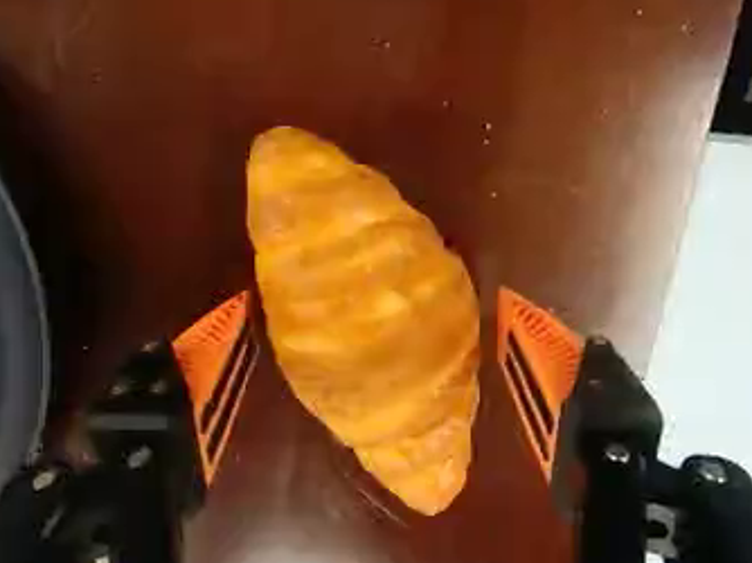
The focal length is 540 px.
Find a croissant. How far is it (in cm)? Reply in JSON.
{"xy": [370, 302], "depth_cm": 15.8}
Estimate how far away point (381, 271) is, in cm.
15.9
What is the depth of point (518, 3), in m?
0.185
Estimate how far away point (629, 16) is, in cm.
18.8
